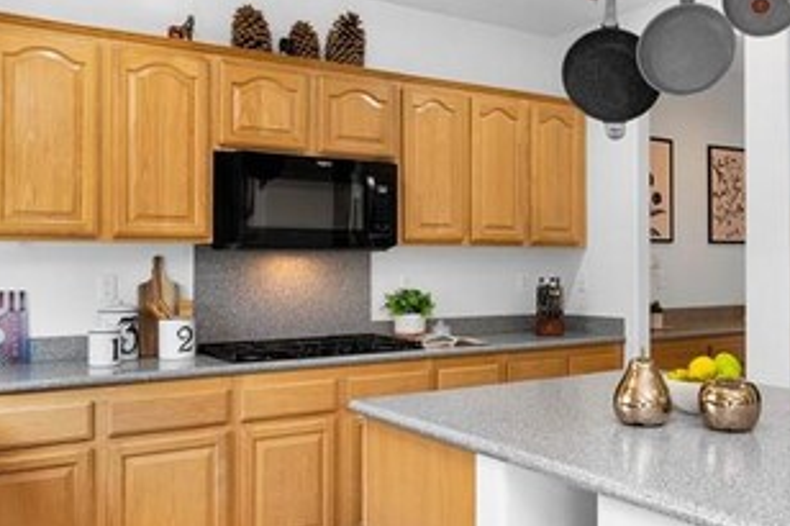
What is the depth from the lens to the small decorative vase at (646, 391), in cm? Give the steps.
Opposite edges: (642, 355), (642, 427)
Actual size across the view ≈ 16.7 cm
Size in pixels = 427 - 355 = 72 px
Focal length ≈ 840 px
Distance from the camera = focal length × actual size / size in pixels = 840 × 16.7 / 72 = 194.8 cm
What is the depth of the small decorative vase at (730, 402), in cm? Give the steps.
Opposite edges: (697, 404), (762, 404)
Actual size across the view ≈ 14.4 cm
Size in pixels = 762 - 697 = 65 px
Distance from the camera = focal length × actual size / size in pixels = 840 × 14.4 / 65 = 186.1 cm
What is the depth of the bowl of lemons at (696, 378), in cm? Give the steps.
Opposite edges: (670, 396), (741, 361)
Actual size across the view ≈ 19.2 cm
Size in pixels = √((741 - 670)² + (396 - 361)²) = 79 px
Distance from the camera = focal length × actual size / size in pixels = 840 × 19.2 / 79 = 204.2 cm
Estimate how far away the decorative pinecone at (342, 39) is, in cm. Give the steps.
Opposite edges: (349, 11), (349, 65)
Actual size across the view ≈ 25.2 cm
Size in pixels = 65 - 11 = 54 px
Distance from the camera = focal length × actual size / size in pixels = 840 × 25.2 / 54 = 392.0 cm
